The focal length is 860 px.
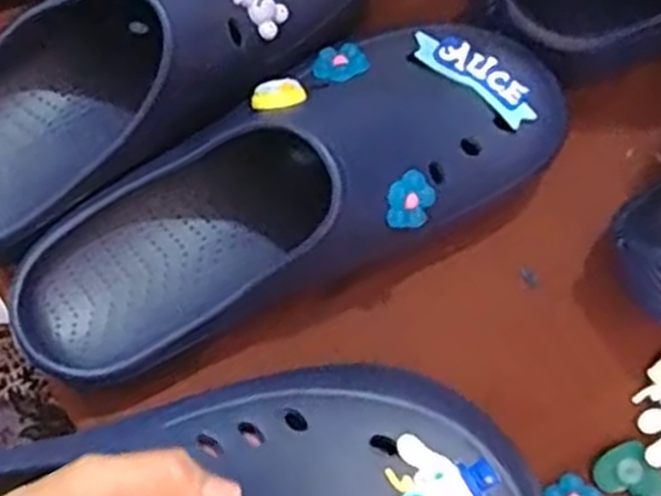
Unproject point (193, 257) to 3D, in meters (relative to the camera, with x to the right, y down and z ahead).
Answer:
(-0.066, 0.005, 0.414)

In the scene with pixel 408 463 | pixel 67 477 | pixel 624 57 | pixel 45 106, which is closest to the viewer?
pixel 67 477

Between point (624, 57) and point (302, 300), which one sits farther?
point (624, 57)

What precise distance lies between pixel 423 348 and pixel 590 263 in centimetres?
9.6

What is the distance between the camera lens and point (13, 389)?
0.503m

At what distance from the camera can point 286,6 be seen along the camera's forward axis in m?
0.404

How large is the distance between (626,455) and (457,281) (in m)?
0.114

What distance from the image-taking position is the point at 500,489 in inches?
13.92

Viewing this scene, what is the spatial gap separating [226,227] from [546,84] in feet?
0.551

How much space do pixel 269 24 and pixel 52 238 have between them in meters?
0.140

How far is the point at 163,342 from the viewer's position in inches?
14.86

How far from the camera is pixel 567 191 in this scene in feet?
1.499

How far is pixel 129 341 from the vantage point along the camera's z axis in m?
0.397

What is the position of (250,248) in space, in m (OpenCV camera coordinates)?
(-0.039, 0.000, 0.419)

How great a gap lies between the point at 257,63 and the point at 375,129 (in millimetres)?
66

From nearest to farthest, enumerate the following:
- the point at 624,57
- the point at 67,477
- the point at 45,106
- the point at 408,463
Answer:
the point at 67,477 < the point at 408,463 < the point at 45,106 < the point at 624,57

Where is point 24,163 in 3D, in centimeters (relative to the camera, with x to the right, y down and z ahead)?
(-15.0, -4.2, 41.3)

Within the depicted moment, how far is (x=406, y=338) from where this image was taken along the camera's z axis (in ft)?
1.460

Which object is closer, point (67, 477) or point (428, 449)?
point (67, 477)

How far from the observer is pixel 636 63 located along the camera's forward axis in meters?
0.485

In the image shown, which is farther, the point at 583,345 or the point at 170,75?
the point at 583,345

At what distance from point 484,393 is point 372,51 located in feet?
0.593

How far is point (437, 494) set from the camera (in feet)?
1.139
